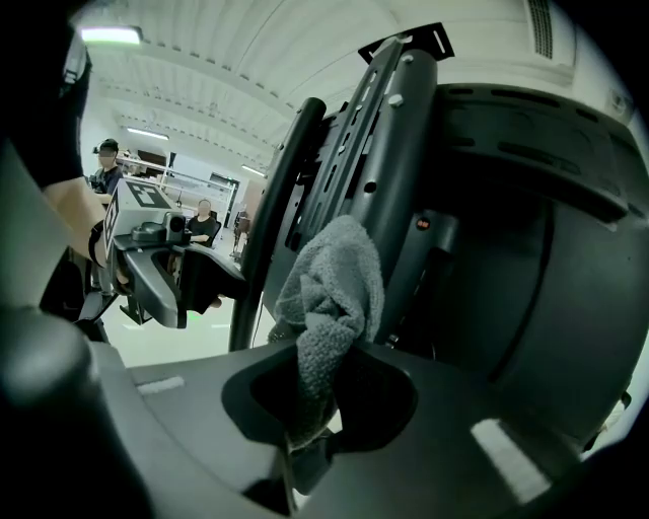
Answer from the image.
(1) Which of the spot at (288,348) and the spot at (229,274) is the camera farther from?
Solution: The spot at (229,274)
(2) Which of the spot at (394,230) and the spot at (202,138) is the camera farther from?
Solution: The spot at (202,138)
(3) Which of the mounting rail at (380,153) and the spot at (332,350) is the camera farther from?
Solution: The mounting rail at (380,153)
(4) Which of the spot at (255,187) and the spot at (390,203) is the camera farther from?
Solution: The spot at (255,187)
(5) Using depth, how far is the spot at (229,274) from the mounting rail at (380,153)? Roughly is fine.
Solution: 0.19 m
